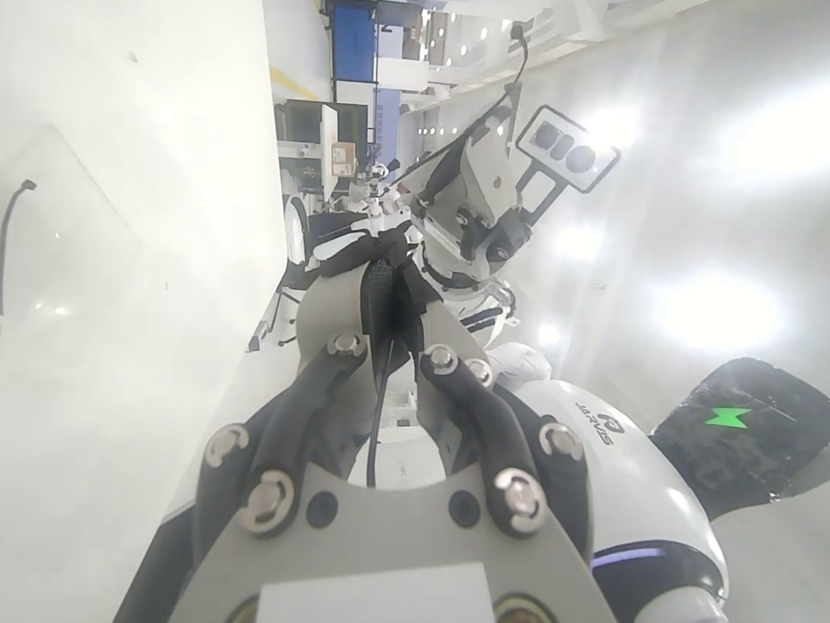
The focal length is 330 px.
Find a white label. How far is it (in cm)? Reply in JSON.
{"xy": [431, 617], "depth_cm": 4.6}
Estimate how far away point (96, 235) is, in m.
0.254
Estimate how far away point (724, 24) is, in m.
3.391
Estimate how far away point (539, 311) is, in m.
5.478
